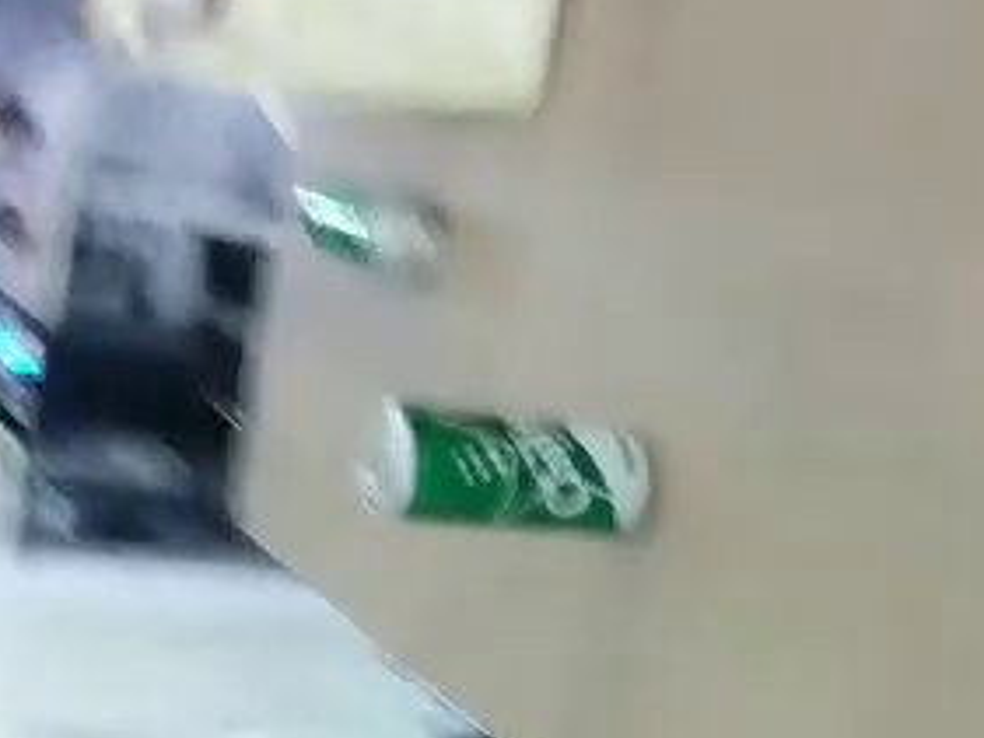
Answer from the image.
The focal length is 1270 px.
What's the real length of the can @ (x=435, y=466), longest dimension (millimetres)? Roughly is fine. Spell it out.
one hundred thirty-six millimetres

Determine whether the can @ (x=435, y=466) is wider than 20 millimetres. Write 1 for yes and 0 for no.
1

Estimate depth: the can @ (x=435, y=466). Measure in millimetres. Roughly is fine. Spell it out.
five hundred forty-two millimetres

